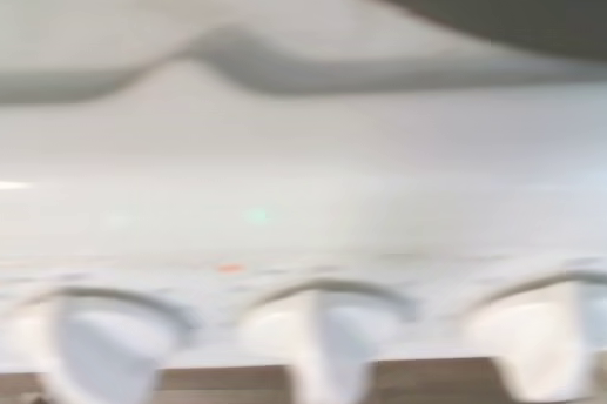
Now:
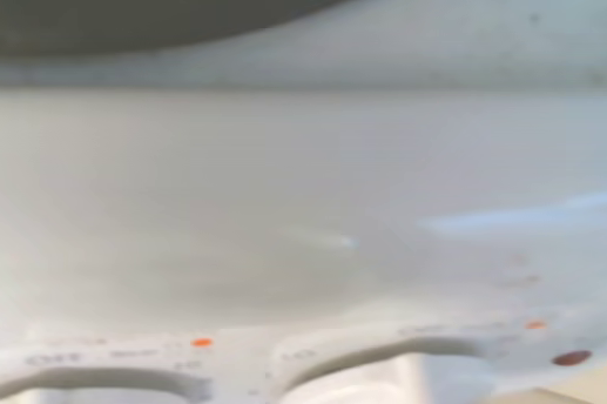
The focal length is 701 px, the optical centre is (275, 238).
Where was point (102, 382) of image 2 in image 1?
[592, 281]
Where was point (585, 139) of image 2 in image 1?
out of view
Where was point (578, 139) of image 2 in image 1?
out of view
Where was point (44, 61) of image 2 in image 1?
out of view
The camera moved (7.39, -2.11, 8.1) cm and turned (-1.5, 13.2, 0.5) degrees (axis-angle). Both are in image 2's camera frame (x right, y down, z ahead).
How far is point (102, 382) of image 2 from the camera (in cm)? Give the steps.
In image 1: (592, 281)
Lens distortion: small
With the camera's turn undone = (592, 281) rotated by (1.5, -13.2, -0.5) degrees = (413, 258)
Parallax in x = 413 − 102 = 311 px
Pixels from centre = 413 − 275 = 138 px
Depth = (focal length × move right − pixels from centre × move ahead) ÷ parallax = (701 × 7.39 − 138 × 8.1) ÷ 311 = (5180.39 − 1117.8) ÷ 311 = 4062.59 ÷ 311 = 13.1 cm
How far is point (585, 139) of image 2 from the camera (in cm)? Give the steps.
In image 1: out of view, so can't triangulate
Estimated depth ≈ 11.7 cm
